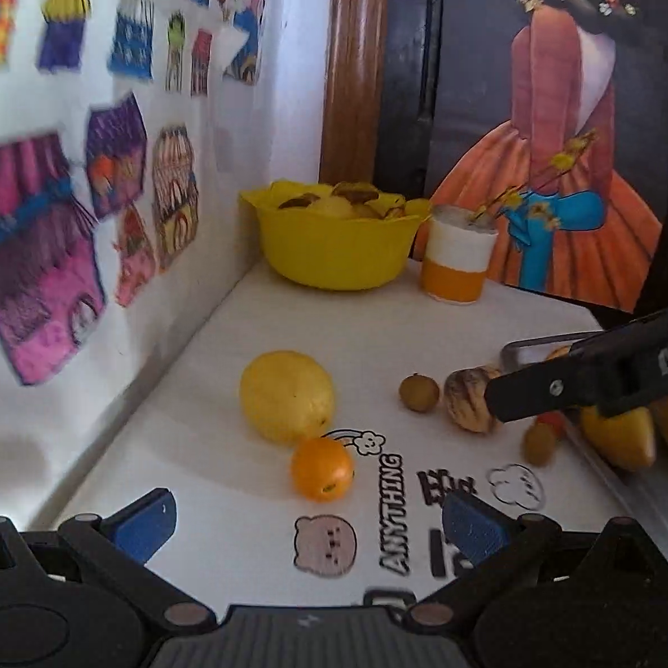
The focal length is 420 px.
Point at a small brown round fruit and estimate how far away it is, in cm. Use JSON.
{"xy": [419, 392], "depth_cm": 28.2}
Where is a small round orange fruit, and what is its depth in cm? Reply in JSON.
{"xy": [323, 470], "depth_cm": 20.7}
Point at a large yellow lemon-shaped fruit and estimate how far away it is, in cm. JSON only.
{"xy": [286, 396], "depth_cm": 22.6}
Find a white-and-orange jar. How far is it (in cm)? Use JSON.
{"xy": [456, 260], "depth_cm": 42.4}
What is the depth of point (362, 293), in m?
0.457
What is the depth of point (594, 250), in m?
0.712
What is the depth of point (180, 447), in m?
0.239
